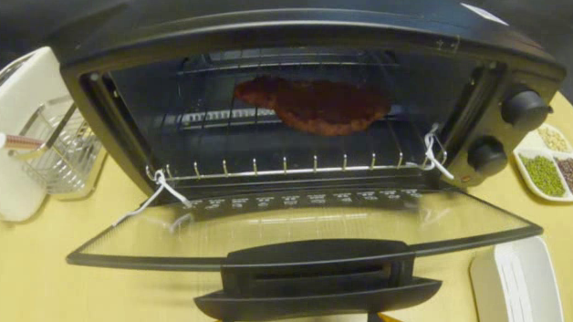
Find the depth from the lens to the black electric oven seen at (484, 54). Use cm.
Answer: about 14.6 centimetres
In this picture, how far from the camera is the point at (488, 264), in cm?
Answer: about 18.1 centimetres
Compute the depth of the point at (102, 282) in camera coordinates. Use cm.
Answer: about 20.9 centimetres
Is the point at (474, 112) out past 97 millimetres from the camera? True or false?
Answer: true
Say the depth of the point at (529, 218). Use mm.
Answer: about 232 millimetres
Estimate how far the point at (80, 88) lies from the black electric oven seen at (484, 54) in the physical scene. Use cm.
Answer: about 26.0 centimetres
